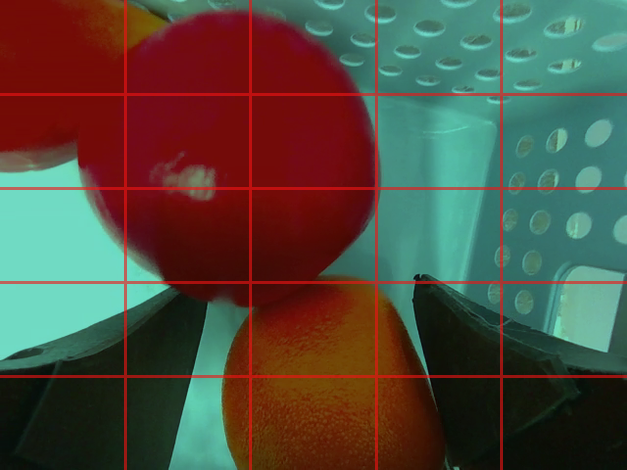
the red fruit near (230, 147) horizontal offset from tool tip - Left 1.5 centimetres
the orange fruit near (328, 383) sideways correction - Right 0.5 centimetres
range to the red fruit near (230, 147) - 7.9 centimetres
